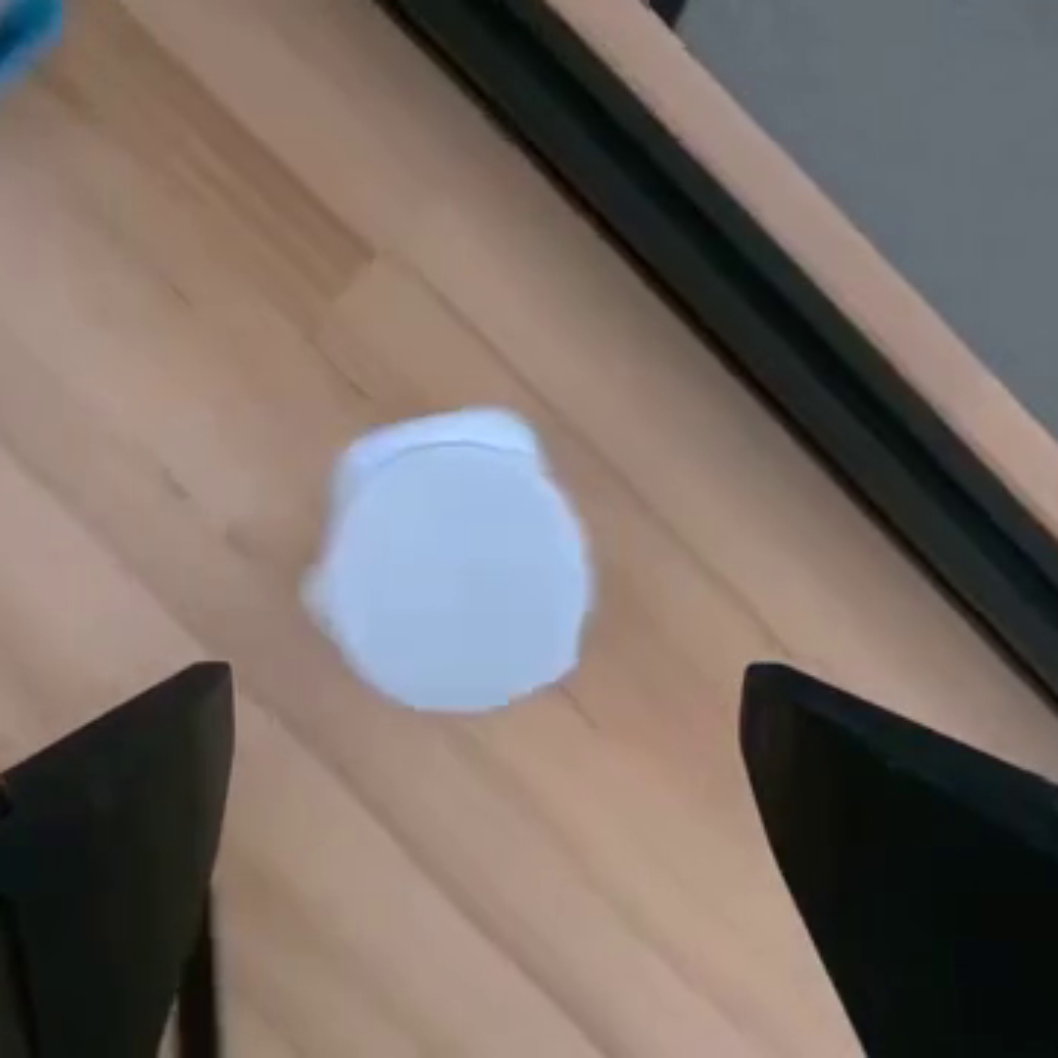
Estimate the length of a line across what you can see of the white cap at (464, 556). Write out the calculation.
Physical size ≈ 3.9 cm
Endpoints: (322, 621), (568, 509)
Size in pixels = √((568 - 322)² + (621 - 509)²) = 270 px
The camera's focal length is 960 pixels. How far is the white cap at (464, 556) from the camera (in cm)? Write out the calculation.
Distance from the camera = focal length · physical size / size in pixels = 960 · 3.9 / 270 = 13.9 cm
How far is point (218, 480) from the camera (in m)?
0.22
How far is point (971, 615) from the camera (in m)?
0.21
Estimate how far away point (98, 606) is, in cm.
22.5
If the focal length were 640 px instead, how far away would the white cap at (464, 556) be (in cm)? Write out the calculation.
Distance from the camera = focal length · physical size / size in pixels = 640 · 3.9 / 270 = 9.2 cm
